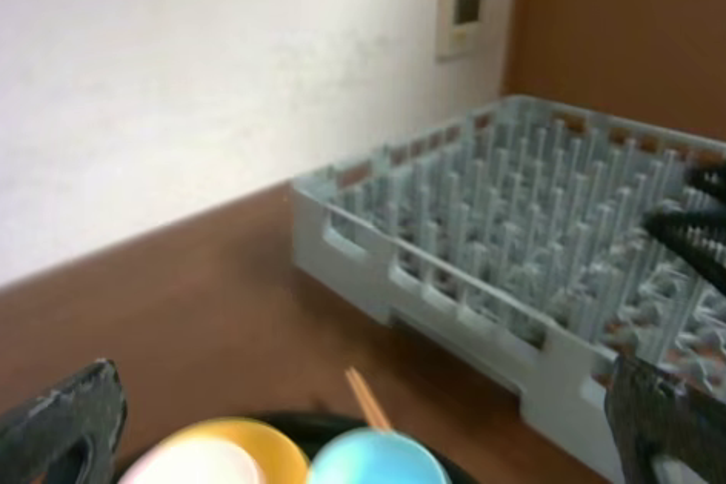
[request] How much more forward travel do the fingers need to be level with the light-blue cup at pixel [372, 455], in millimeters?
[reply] 134 mm
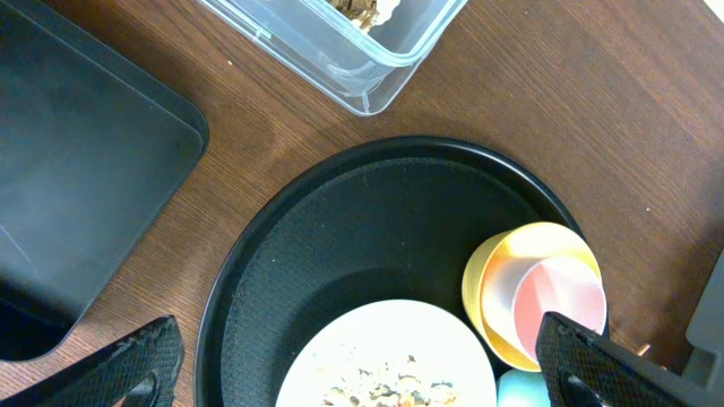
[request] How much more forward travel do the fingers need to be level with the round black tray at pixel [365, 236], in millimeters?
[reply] 194 mm
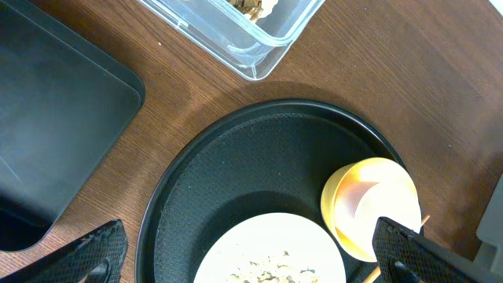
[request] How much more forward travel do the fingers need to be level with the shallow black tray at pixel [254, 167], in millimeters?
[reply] 192 mm
